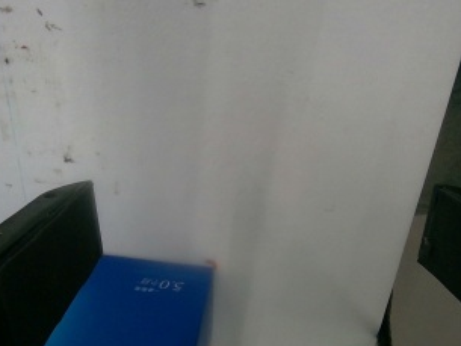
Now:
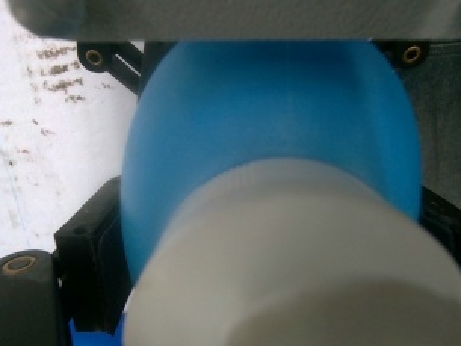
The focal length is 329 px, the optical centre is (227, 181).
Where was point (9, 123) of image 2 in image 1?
[9, 9]
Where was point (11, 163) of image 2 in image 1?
[7, 61]
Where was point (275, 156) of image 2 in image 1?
out of view
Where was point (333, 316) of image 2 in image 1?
out of view
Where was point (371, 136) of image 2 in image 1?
out of view
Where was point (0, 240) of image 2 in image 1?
out of view
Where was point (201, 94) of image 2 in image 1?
out of view
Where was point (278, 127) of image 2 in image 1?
out of view
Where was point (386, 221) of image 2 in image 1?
out of view
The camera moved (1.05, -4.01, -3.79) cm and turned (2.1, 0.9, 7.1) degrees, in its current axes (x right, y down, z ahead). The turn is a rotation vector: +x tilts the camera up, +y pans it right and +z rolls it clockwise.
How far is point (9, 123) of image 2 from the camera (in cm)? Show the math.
Same point in image 1: (9, 9)
Lens distortion: small
Corrected for the turn = (9, 9) rotated by (-2.1, -0.9, -7.1) degrees = (-14, 50)
Parallax in y = 50 - 123 = -73 px
Pixels from centre = 50 - 181 = -131 px
Depth = (focal length · move down - pixels from centre · move ahead) / parallax = (329 · (-4.01) - (-131) · (-3.79)) / (-73) = (-1319.29 - 496.49) / (-73) = -1815.78 / (-73) = 24.9 cm
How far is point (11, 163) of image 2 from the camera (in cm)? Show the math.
Same point in image 1: (7, 61)
Lens distortion: small
Corrected for the turn = (7, 61) rotated by (-2.1, -0.9, -7.1) degrees = (-11, 101)
Parallax in y = 101 - 163 = -62 px
Pixels from centre = 101 - 181 = -80 px
Depth = (focal length · move down - pixels from centre · move ahead) / parallax = (329 · (-4.01) - (-80) · (-3.79)) / (-62) = (-1319.29 - 303.2) / (-62) = -1622.49 / (-62) = 26.2 cm
